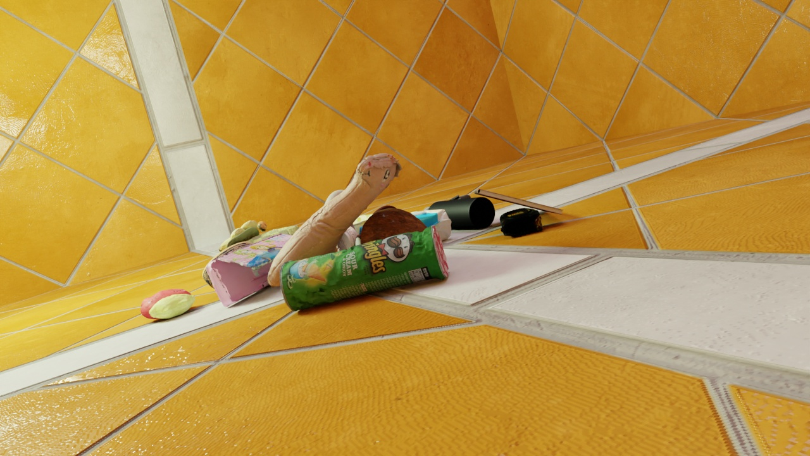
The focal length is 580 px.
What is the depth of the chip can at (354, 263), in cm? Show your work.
Edges: (281, 291), (444, 252)
True size parallel to the image plane ≈ 22.8 cm
Size in the image = √((444 − 281)² + (291 − 252)²) = 168 px
Distance = focal length × true size / size in the image = 580 × 22.8 / 168 = 78.7 cm
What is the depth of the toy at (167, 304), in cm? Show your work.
Edges: (140, 313), (192, 295)
True size parallel to the image plane ≈ 9.9 cm
Size in the image = √((192 − 140)² + (313 − 295)²) = 55 px
Distance = focal length × true size / size in the image = 580 × 9.9 / 55 = 104.4 cm
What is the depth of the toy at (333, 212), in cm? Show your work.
Edges: (393, 157), (272, 287)
True size parallel to the image plane ≈ 26.9 cm
Size in the image = √((393 − 272)² + (287 − 157)²) = 178 px
Distance = focal length × true size / size in the image = 580 × 26.9 / 178 = 87.7 cm
